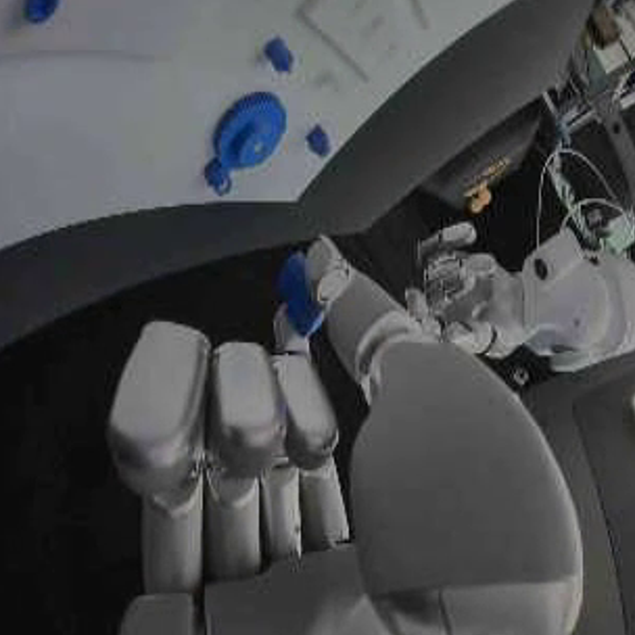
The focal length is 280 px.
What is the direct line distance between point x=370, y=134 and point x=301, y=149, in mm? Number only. 117
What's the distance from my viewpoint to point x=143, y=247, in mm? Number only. 256
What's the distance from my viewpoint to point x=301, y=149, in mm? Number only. 291
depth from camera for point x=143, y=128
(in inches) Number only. 6.0
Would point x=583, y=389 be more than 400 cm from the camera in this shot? no
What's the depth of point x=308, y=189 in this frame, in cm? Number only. 39.5
